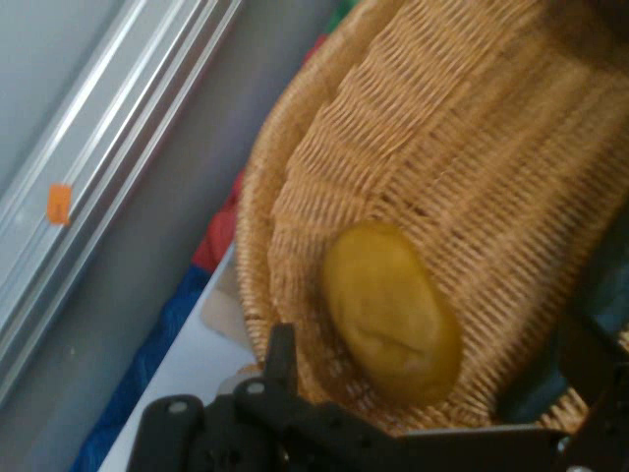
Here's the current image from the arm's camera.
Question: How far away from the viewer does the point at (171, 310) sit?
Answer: 608 mm

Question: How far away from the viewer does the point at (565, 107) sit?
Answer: 323 mm

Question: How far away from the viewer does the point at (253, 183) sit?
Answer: 278 mm

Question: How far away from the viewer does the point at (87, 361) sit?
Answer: 602 mm

